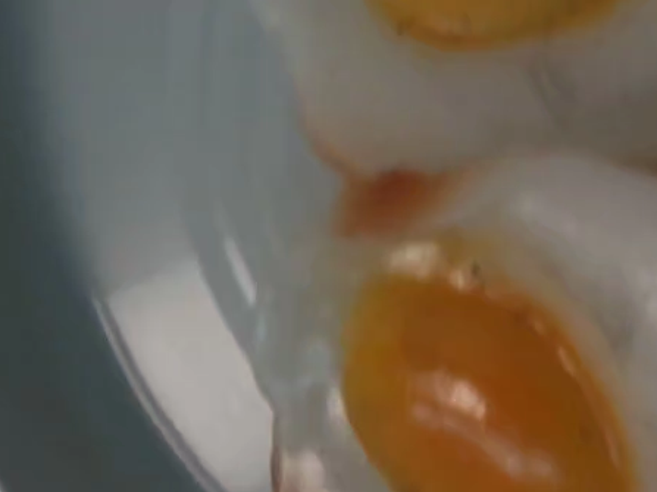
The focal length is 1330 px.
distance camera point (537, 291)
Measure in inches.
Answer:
5.9 inches.
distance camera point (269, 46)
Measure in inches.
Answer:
7.4 inches.
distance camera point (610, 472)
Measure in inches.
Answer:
5.9 inches.
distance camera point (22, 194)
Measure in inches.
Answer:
8.2 inches.
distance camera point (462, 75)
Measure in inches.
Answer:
6.4 inches.
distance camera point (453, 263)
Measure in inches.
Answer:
6.1 inches.
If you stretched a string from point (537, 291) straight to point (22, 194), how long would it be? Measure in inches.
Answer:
3.7 inches.
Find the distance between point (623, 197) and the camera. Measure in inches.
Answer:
5.6 inches.
